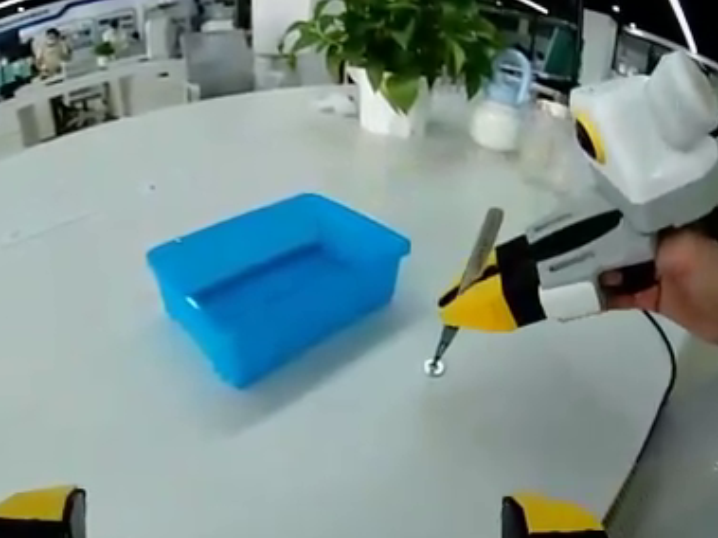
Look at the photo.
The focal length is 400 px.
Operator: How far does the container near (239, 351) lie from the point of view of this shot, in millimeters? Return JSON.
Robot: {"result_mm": 223}
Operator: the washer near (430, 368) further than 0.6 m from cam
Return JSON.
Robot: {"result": false}
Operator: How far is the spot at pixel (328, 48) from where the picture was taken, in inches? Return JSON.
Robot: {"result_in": 26.1}
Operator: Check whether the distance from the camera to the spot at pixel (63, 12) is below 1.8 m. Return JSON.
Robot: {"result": false}
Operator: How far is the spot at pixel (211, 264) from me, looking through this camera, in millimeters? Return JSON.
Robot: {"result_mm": 310}
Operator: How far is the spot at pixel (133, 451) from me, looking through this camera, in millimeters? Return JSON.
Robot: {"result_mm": 192}
